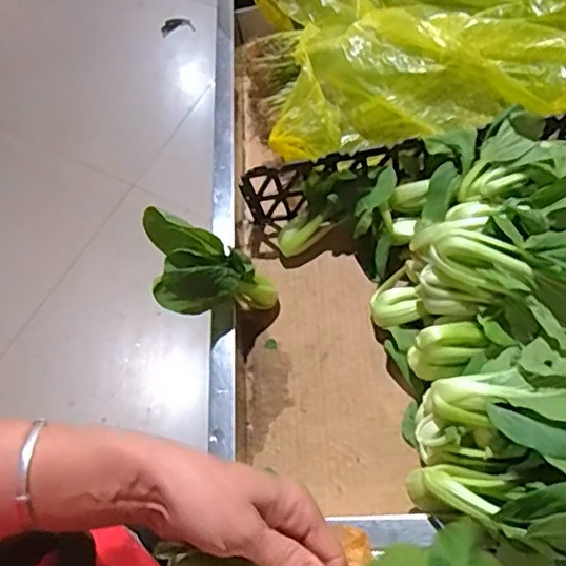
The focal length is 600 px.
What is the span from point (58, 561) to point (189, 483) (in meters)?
0.14

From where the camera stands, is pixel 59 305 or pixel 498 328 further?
pixel 59 305

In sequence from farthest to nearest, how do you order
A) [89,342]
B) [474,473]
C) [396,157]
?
[89,342] > [396,157] > [474,473]

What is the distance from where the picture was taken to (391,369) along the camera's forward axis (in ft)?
2.08

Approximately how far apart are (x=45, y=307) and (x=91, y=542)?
1.12m

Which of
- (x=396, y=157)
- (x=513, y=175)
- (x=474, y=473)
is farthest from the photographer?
(x=396, y=157)

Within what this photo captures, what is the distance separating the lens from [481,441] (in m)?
0.53

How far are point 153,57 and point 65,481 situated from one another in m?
1.75

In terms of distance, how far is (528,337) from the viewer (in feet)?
1.77

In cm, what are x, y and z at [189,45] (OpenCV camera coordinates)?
(-28.8, -72.8, 181.4)

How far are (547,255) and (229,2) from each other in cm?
57.1

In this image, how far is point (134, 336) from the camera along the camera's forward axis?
1.41 meters

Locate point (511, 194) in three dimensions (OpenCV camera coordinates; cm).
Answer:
(20.9, -8.3, 59.3)

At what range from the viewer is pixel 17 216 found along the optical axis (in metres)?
1.57

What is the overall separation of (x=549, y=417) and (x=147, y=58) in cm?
170.7

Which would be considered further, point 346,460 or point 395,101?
point 395,101

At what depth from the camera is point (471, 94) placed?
2.183ft

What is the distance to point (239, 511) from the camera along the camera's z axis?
315 millimetres

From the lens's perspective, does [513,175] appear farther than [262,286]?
No

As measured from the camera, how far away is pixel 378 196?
644 mm

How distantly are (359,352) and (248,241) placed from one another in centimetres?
19.5

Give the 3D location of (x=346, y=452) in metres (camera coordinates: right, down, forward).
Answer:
(0.059, 0.165, 0.607)

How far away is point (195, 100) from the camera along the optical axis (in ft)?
5.59
